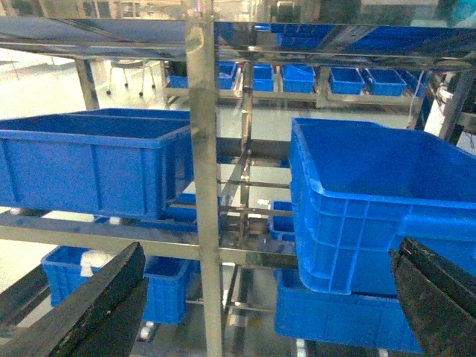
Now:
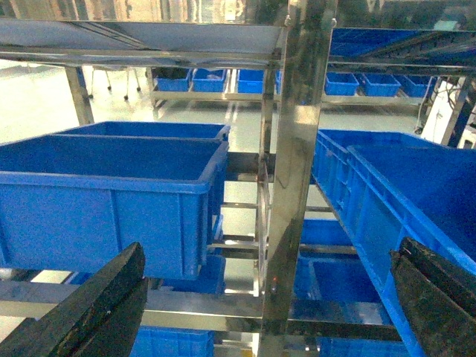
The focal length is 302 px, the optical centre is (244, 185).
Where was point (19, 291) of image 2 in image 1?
[24, 221]
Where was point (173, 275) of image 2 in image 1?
[138, 214]
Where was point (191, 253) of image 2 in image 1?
[151, 197]
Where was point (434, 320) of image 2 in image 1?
on the gripper
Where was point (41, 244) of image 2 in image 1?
[41, 187]
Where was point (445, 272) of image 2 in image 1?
on the gripper
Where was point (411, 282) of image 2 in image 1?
on the gripper
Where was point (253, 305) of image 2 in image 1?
[195, 237]
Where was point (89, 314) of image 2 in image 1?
on the gripper
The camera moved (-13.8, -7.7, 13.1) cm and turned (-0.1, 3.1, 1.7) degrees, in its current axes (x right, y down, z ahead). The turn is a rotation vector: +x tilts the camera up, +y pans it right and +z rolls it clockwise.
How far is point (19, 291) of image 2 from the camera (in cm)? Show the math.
Match in image 1: (24, 221)
Lens distortion: small
With the camera's turn undone = (24, 221) rotated by (0.1, -3.1, -1.7) degrees = (-1, 229)
Parallax in y = 229 - 291 = -62 px
Pixels from centre = 229 - 185 = 44 px
Depth = (focal length · move down - pixels from centre · move ahead) / parallax = (302 · (-7.7) - 44 · 13.1) / (-62) = (-2325.4 - 576.4) / (-62) = -2901.8 / (-62) = 46.8 cm
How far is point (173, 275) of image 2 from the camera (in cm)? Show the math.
Match in image 1: (138, 214)
Lens distortion: small
With the camera's turn undone = (138, 214) rotated by (0.1, -3.1, -1.7) degrees = (120, 218)
Parallax in y = 218 - 275 = -57 px
Pixels from centre = 218 - 185 = 33 px
Depth = (focal length · move down - pixels from centre · move ahead) / parallax = (302 · (-7.7) - 33 · 13.1) / (-57) = (-2325.4 - 432.3) / (-57) = -2757.7 / (-57) = 48.4 cm
